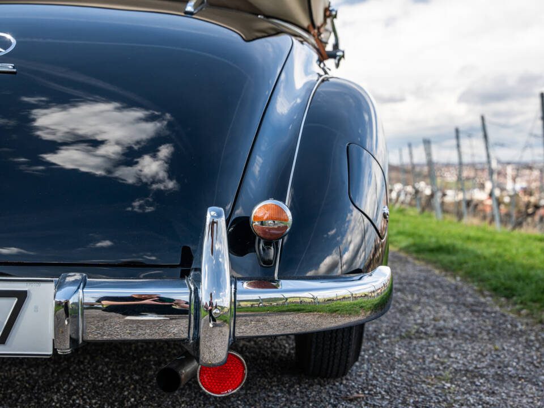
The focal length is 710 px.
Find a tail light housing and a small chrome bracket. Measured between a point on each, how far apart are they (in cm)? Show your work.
Tail light housing: pixel (271, 220), depth ≈ 125.2 cm
Small chrome bracket: pixel (214, 293), depth ≈ 114.5 cm
Offset in the image plane ≈ 14.7 cm
Depth offset = 125.2 − 114.5 = 10.7 cm
Distance = √(offset in the image plane² + depth offset²) = √(14.7² + 10.7²) = 18.2 cm
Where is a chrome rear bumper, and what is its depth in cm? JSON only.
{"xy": [212, 305], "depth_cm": 114.0}
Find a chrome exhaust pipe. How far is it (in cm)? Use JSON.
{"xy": [177, 373], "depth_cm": 118.7}
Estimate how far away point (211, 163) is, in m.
1.330
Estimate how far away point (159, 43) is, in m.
1.459
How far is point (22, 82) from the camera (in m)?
1.332
